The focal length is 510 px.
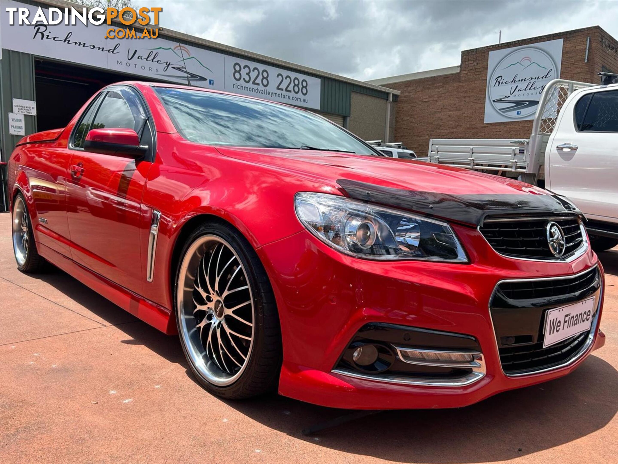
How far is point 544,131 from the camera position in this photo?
6363 millimetres

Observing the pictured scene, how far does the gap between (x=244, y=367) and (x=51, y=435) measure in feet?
2.46

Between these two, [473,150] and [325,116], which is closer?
[473,150]

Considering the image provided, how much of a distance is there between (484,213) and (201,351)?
4.57 ft

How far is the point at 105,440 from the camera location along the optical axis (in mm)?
1873

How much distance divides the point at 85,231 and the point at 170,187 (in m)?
1.08

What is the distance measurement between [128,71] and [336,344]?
1327 centimetres

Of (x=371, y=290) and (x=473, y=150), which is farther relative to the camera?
(x=473, y=150)

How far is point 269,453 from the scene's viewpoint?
71.7 inches

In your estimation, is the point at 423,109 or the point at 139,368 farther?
the point at 423,109

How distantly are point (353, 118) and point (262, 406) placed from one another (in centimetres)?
1936

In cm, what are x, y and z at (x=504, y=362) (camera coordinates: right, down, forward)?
(73, 49, 190)

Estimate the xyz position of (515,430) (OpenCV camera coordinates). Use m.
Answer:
(0.83, 0.80, 2.04)

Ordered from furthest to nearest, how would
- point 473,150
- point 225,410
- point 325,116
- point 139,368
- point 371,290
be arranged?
point 325,116 → point 473,150 → point 139,368 → point 225,410 → point 371,290

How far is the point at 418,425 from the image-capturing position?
207 centimetres

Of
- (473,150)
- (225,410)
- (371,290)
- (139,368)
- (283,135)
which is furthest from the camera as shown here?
(473,150)

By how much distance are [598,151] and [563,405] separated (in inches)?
147

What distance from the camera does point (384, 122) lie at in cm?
2272

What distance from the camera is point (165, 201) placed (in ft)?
7.91

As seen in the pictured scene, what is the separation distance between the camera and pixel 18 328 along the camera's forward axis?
3031mm

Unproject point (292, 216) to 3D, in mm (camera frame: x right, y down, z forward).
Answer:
(-62, -58, 1885)

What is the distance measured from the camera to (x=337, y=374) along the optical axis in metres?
1.81

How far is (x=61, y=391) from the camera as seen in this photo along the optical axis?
2.25 m
